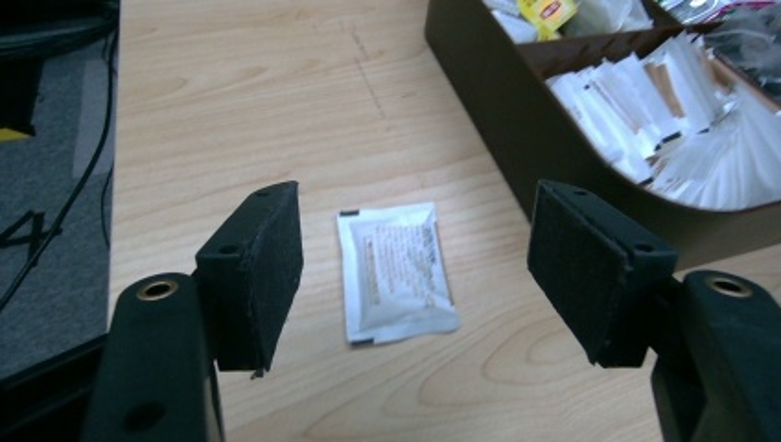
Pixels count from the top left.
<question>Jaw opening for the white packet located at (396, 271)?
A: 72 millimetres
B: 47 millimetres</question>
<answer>B</answer>
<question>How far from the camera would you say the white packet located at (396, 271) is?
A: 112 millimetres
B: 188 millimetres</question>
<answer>B</answer>
